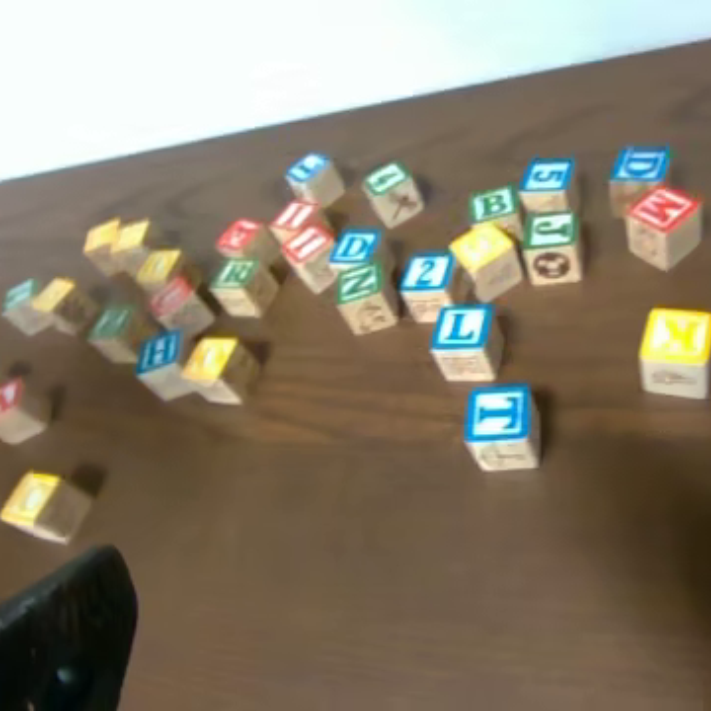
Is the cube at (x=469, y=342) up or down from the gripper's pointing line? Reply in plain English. For pointing at the cube at (x=469, y=342), the required vertical shift in the gripper frame is down.
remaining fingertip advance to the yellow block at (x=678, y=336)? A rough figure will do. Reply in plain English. Only counting the approach direction, the yellow block at (x=678, y=336) is forward of the fingertip plane by 21 cm.
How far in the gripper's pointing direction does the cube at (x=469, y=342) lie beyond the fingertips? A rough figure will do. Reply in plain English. The forward distance from the fingertips along the tool axis to the cube at (x=469, y=342) is 24 cm.
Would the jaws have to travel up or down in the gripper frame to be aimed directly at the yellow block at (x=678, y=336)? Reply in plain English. To aim directly at the yellow block at (x=678, y=336), the end effector must shift, in its own frame, down.
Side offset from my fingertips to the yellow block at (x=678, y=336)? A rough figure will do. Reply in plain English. The left-right offset of the yellow block at (x=678, y=336) with respect to the end effector is 11 cm to the right.
